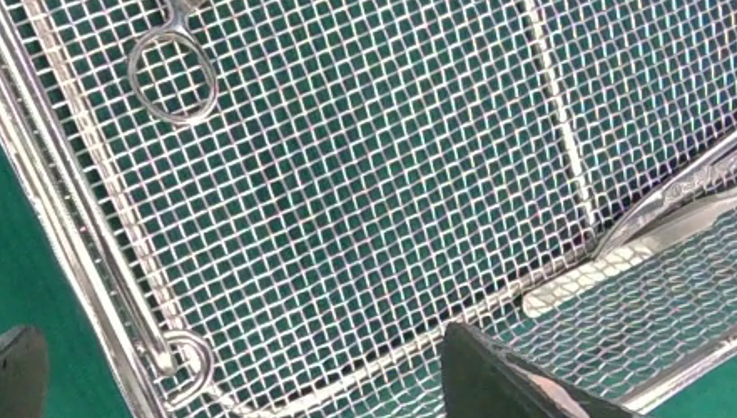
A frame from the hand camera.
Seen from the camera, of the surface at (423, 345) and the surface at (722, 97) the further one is the surface at (722, 97).
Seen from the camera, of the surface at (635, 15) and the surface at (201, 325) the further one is the surface at (635, 15).
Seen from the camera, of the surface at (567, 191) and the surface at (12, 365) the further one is the surface at (567, 191).
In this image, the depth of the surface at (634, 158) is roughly 292mm.
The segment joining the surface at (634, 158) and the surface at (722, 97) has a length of 47mm.
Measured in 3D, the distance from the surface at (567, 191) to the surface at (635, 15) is 69mm.
